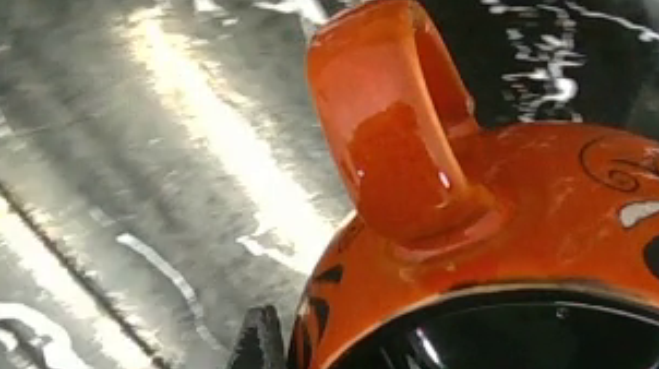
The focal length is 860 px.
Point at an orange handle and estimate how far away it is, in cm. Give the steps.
Pixel: (391, 97)
Edge pixels: (351, 11), (448, 233)
Size in pixels = sqrt((448 - 351)^2 + (233 - 11)^2) = 242 px
Physical size: about 3.1 cm
Depth = focal length * physical size / size in pixels = 860 * 3.1 / 242 = 11.0 cm
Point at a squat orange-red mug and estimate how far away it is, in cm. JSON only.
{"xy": [566, 284], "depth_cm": 10.3}
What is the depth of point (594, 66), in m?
0.185
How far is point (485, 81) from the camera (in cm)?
18.9
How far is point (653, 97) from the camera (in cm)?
18.7
